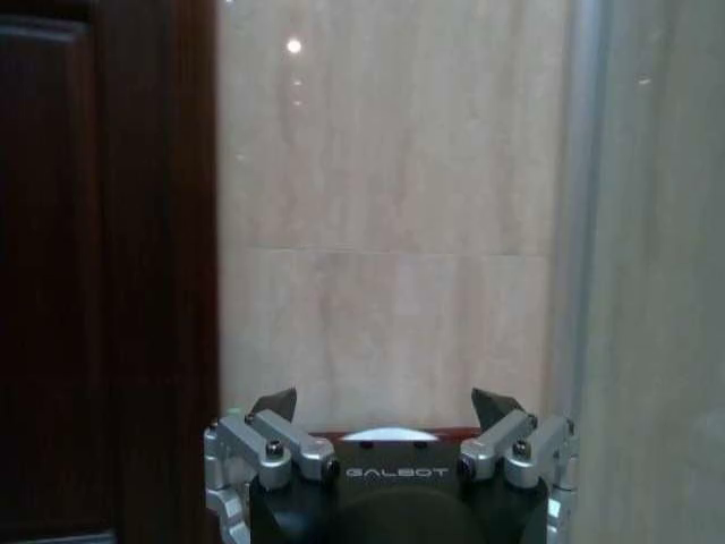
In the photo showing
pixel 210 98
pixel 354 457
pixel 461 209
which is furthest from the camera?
pixel 461 209

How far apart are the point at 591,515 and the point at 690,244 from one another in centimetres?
36.7

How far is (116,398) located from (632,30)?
0.910 m

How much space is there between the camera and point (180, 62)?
1.455 feet

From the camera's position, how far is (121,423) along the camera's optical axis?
0.577 meters

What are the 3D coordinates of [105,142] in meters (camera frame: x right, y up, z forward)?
(-0.390, 0.148, 0.538)

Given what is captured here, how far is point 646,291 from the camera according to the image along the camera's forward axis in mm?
572

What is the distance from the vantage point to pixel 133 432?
58.0 cm

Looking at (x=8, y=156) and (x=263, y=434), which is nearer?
(x=263, y=434)

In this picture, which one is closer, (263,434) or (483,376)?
(263,434)

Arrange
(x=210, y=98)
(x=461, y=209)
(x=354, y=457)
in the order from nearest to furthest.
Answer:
1. (x=354, y=457)
2. (x=210, y=98)
3. (x=461, y=209)

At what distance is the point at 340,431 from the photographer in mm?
529

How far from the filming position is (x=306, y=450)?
0.409 ft

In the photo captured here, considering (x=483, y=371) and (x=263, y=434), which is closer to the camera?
(x=263, y=434)

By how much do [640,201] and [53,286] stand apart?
36.10 inches

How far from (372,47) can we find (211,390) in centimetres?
40.8

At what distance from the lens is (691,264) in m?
0.583

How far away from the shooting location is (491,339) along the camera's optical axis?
0.555 meters

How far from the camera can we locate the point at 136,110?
54.0cm

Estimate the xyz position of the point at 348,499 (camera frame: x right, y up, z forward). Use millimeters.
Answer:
(-6, -54, 114)

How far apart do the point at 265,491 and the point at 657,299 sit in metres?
0.679

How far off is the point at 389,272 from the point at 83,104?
488mm

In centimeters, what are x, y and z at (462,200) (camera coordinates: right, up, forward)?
(14.2, 8.2, 53.3)
